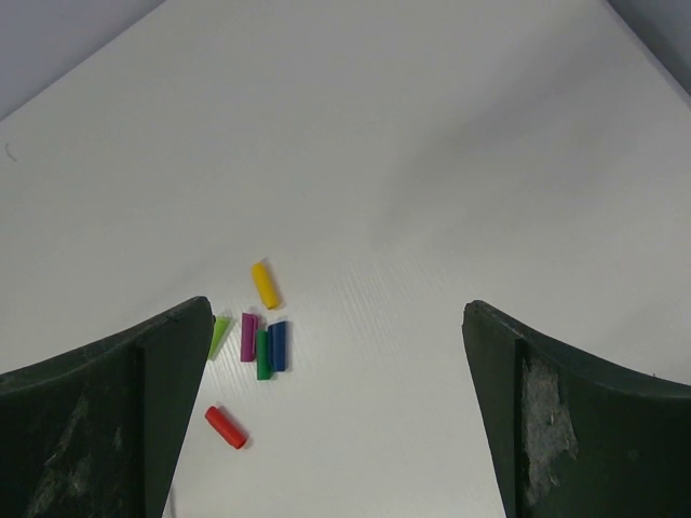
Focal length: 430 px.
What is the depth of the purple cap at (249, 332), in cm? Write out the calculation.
Physical size ≈ 4.0 cm
Endpoints: (248, 362), (250, 314)
Apparent size = √((250 − 248)² + (362 − 314)²) = 48 px
Depth = focal length × physical size / apparent size = 430 × 4.0 / 48 = 35.8 cm
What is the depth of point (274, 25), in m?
0.43
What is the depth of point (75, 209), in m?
0.47
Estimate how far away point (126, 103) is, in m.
0.48
